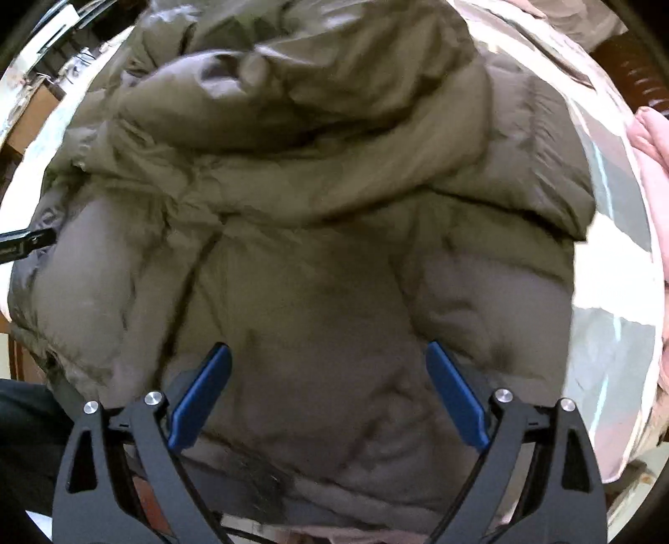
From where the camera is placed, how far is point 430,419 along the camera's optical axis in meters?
0.146

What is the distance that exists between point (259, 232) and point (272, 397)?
0.117 metres

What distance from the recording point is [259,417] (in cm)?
14.5

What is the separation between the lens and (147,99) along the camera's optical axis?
0.399 feet

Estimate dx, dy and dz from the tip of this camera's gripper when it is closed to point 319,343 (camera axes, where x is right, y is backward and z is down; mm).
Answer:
(-9, -26, 7)

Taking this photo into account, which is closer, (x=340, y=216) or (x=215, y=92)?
(x=215, y=92)

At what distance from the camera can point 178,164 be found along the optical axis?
0.625 ft

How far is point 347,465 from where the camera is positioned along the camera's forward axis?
0.458ft

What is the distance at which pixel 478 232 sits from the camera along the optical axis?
0.192 metres

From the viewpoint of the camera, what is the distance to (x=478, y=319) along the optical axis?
17.2cm

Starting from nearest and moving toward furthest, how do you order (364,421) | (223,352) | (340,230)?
(223,352), (364,421), (340,230)

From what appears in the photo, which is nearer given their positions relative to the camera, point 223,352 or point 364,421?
point 223,352

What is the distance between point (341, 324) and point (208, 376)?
91 mm

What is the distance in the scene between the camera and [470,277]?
7.21 inches

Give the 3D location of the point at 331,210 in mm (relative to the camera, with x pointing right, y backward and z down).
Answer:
(0, -189, -47)

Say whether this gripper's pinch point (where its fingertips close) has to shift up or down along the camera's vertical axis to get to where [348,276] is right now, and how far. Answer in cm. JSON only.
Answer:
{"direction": "up", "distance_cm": 3.5}

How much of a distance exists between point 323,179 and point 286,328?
11.5cm

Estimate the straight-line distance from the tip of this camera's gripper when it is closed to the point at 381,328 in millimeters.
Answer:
44

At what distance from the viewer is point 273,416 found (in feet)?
0.476

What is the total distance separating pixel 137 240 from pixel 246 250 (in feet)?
0.349

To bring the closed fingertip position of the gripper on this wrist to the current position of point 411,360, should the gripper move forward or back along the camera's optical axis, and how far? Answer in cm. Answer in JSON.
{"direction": "forward", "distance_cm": 2.8}

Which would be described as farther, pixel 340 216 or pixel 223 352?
pixel 340 216

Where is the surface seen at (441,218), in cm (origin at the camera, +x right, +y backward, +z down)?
(9.0, -19.5, -4.5)

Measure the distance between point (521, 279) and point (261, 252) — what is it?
0.216m

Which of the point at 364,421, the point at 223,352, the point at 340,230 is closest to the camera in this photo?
the point at 223,352

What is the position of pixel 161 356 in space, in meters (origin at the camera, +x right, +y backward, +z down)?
(-0.125, -0.151, 0.061)

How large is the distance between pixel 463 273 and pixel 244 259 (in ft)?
0.545
